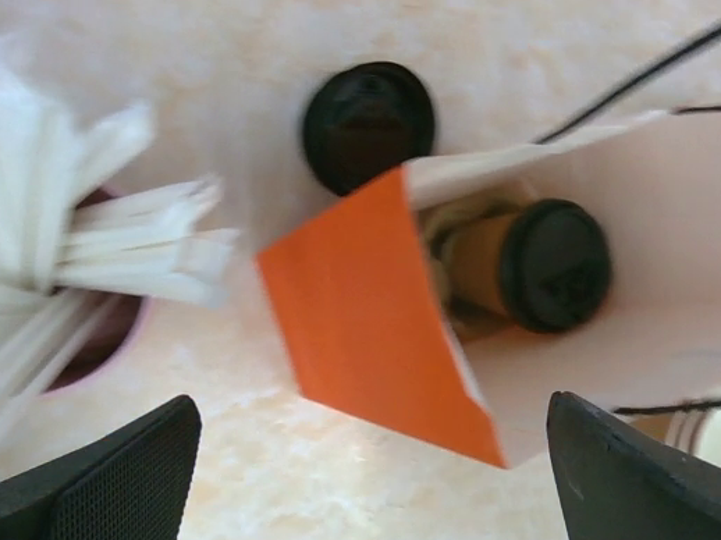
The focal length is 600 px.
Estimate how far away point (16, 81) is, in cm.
18.3
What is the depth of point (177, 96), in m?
0.42
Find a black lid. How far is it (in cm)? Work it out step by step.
Location: (369, 121)
Opposite edges: (304, 153), (426, 92)
Apparent size = sqrt((426 - 304)**2 + (153 - 92)**2) = 136 px
Real size ~ 9.6 cm
Distance = focal length * real size / apparent size = 600 * 9.6 / 136 = 42.4 cm
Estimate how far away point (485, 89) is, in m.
0.51
